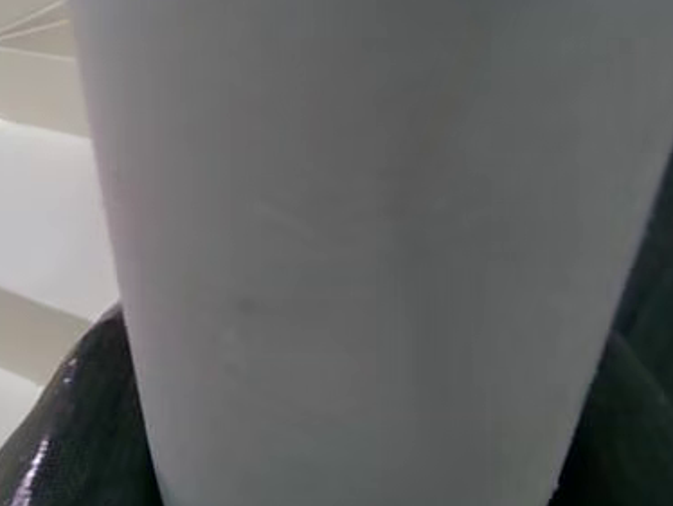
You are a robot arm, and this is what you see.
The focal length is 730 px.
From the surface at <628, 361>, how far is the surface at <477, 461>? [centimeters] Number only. 2.2
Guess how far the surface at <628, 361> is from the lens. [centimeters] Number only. 6.8
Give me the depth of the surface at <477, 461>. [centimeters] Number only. 5.5
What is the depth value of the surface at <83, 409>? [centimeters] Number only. 6.1
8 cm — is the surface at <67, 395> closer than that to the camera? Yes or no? Yes.
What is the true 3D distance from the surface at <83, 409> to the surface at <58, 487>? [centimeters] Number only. 0.7
